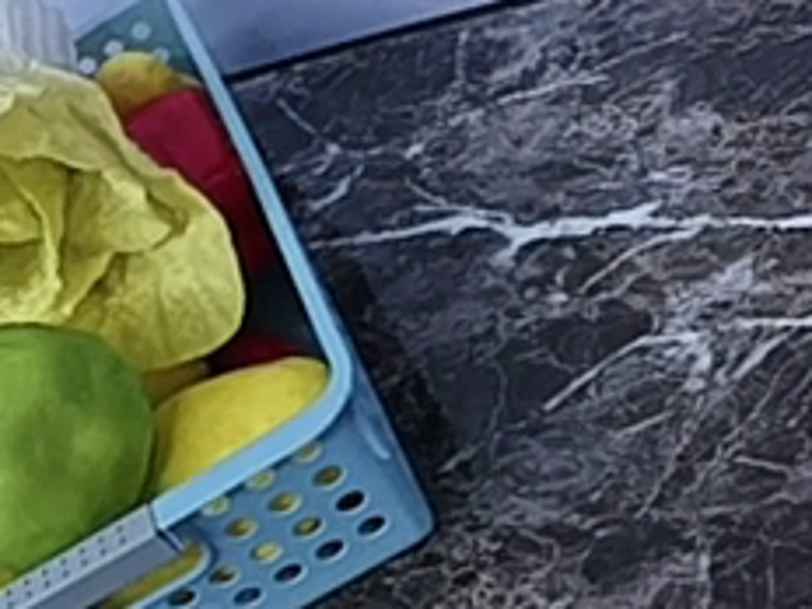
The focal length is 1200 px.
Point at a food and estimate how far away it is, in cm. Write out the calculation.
Pixel: (40, 414)
Edges: (38, 327), (38, 561)
Span in pixels = 561 − 327 = 234 px
Physical span ≈ 6.5 cm
Depth = focal length × physical span / span in pixels = 1200 × 6.5 / 234 = 33.3 cm
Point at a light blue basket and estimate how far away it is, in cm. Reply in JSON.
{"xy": [320, 502], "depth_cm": 34.0}
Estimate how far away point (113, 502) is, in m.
0.331
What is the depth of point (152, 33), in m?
0.524
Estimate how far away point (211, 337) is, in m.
0.372
